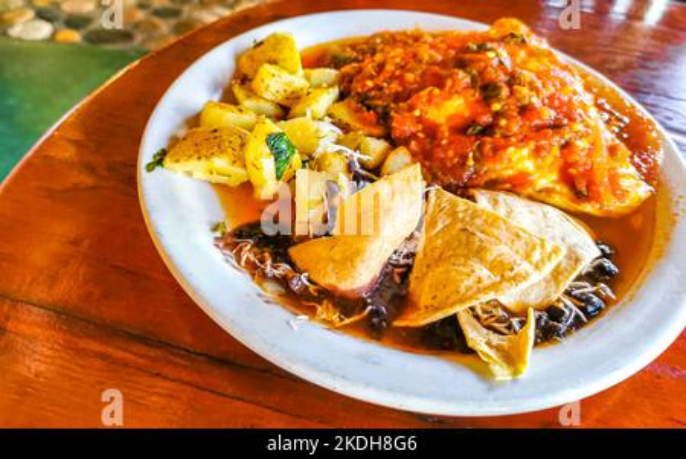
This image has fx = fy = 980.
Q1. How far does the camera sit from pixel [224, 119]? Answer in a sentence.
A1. Measured from the camera, pixel [224, 119] is 53.5 cm away.

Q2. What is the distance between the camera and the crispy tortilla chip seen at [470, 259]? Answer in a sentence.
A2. From the viewpoint of this photo, the crispy tortilla chip seen at [470, 259] is 47.0 cm away.

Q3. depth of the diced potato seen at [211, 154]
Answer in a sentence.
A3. The diced potato seen at [211, 154] lies at roughly 50.3 cm from the camera.

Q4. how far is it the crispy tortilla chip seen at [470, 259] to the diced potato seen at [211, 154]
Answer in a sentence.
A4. A string stretched from the crispy tortilla chip seen at [470, 259] to the diced potato seen at [211, 154] would measure 14.3 cm.

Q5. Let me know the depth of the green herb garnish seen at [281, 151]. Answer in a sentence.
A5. The green herb garnish seen at [281, 151] has a depth from the camera of 50.0 cm.

